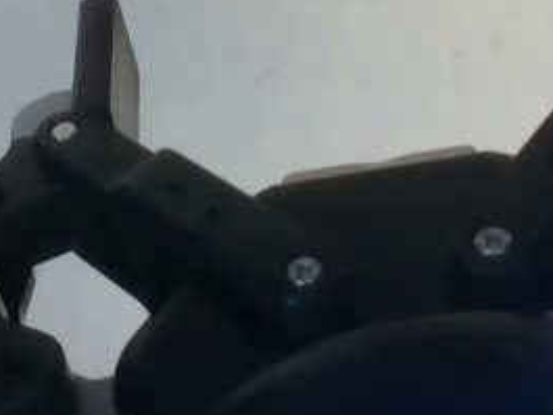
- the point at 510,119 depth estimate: 563 millimeters
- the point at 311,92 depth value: 550 millimeters
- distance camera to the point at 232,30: 524 millimeters
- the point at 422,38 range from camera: 529 millimeters
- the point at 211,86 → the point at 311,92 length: 44 millimeters
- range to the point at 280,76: 542 millimeters
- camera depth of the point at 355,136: 569 millimeters
